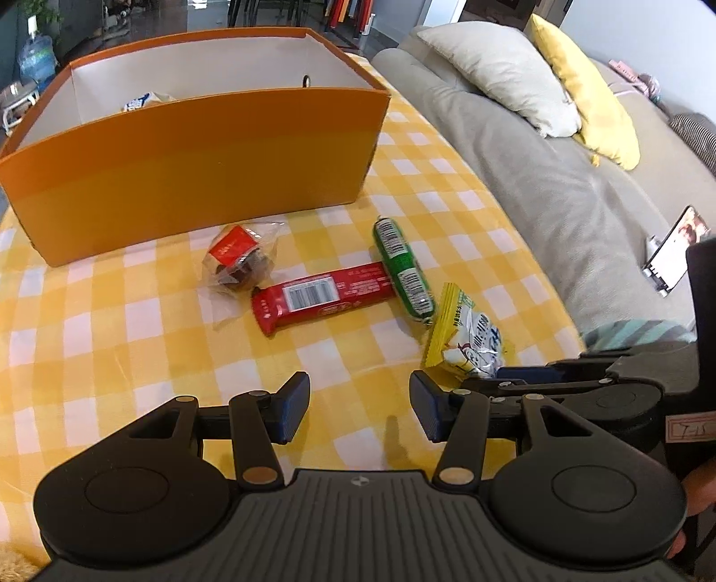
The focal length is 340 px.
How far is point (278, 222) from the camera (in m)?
0.267
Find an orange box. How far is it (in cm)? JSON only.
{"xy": [187, 165], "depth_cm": 19.0}
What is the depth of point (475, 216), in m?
0.337
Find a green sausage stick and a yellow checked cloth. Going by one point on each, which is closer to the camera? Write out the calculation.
Green sausage stick: pixel (402, 268), depth ≈ 22.8 cm
Yellow checked cloth: pixel (111, 322), depth ≈ 18.5 cm
Comparison: 18.5 < 22.8
Closer to the camera: yellow checked cloth
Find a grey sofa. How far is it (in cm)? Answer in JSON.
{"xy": [537, 179], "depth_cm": 49.5}
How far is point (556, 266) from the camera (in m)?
0.455
